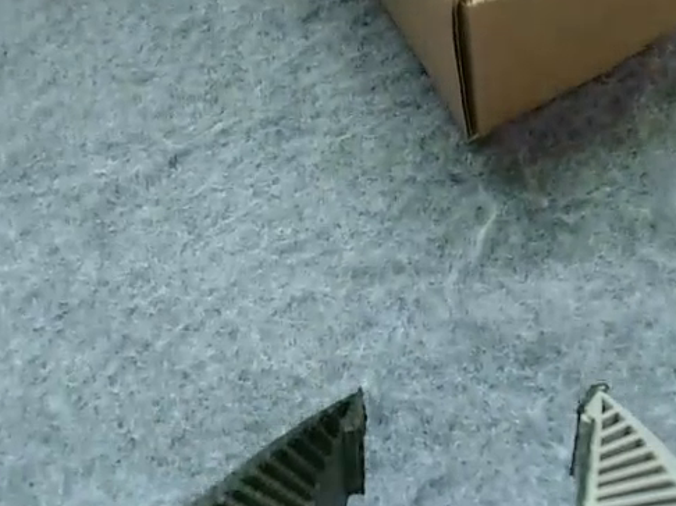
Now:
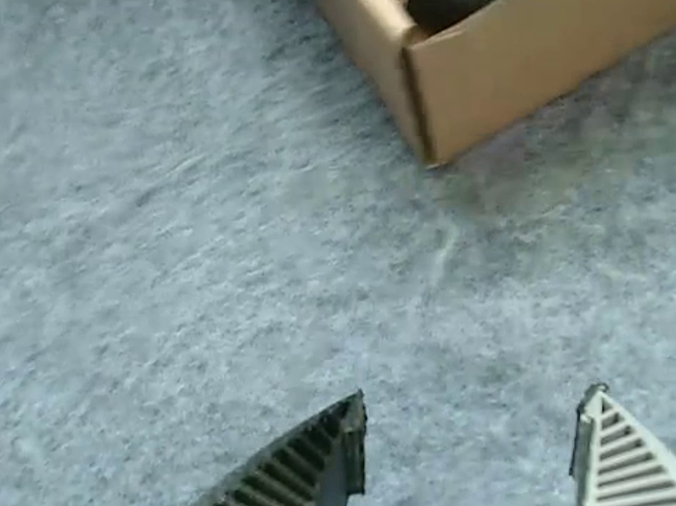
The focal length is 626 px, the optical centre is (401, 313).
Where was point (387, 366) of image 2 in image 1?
[422, 342]
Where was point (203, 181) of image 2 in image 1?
[238, 144]
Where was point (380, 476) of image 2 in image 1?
[412, 453]
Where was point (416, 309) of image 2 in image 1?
[453, 285]
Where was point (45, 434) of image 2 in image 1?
[73, 392]
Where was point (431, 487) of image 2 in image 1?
[464, 467]
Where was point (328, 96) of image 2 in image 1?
[367, 62]
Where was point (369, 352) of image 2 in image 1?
[405, 327]
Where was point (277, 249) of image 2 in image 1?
[312, 218]
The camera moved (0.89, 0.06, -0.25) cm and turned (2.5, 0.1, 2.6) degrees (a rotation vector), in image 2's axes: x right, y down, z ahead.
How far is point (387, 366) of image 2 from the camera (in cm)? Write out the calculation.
Same point in image 1: (422, 342)
Lens distortion: small
With the camera's turn undone = (422, 342) rotated by (-2.5, -0.1, -2.6) degrees = (423, 368)
Disparity in x = 423 - 387 = 36 px
Pixels from centre = 423 - 401 = 22 px
Depth = (focal length * move right - pixels from centre * move ahead) / disparity = (626 * 0.89 - 22 * (-0.25)) / 36 = (557.14 - (-5.5)) / 36 = 562.64 / 36 = 15.6 cm
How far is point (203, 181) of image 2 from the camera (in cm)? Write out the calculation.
Same point in image 1: (238, 144)
Lens distortion: small
With the camera's turn undone = (238, 144) rotated by (-2.5, -0.1, -2.6) degrees = (232, 180)
Disparity in x = 232 - 203 = 29 px
Pixels from centre = 232 - 401 = -169 px
Depth = (focal length * move right - pixels from centre * move ahead) / disparity = (626 * 0.89 - (-169) * (-0.25)) / 29 = (557.14 - 42.25) / 29 = 514.89 / 29 = 17.8 cm
